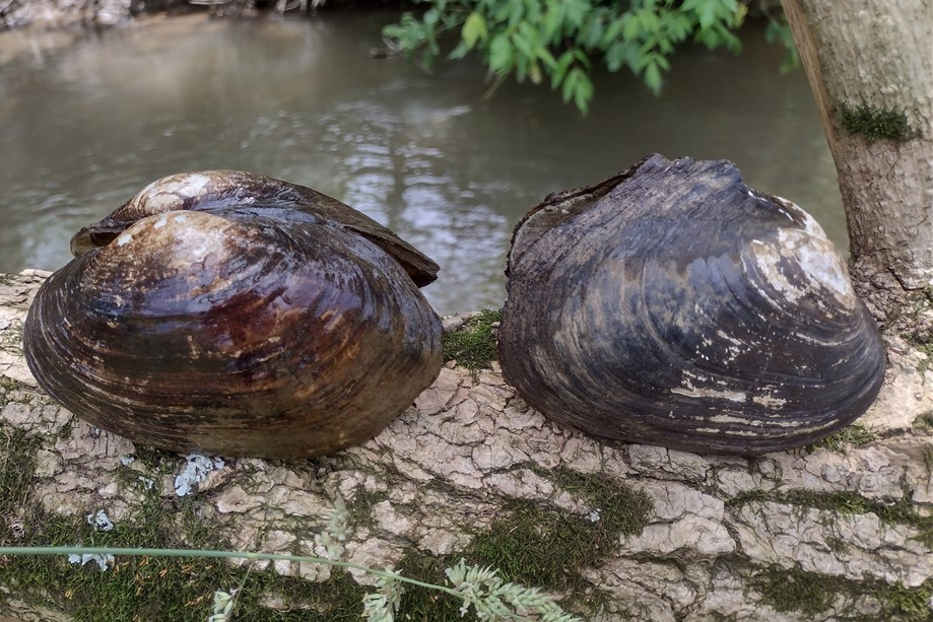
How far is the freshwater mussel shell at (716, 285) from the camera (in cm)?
27.8
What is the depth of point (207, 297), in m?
0.271
